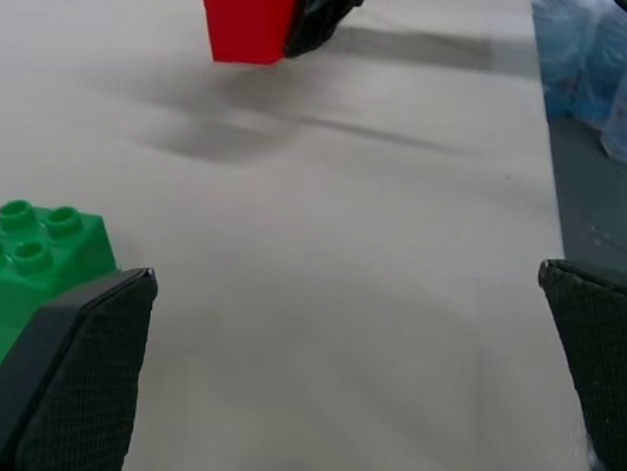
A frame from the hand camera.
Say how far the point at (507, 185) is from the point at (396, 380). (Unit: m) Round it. 0.12 meters.
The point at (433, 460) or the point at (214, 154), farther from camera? The point at (214, 154).
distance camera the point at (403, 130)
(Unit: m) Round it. 0.29 meters.
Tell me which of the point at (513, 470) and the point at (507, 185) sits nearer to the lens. The point at (513, 470).
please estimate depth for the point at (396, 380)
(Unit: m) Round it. 0.16 meters.
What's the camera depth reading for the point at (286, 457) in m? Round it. 0.14 meters.
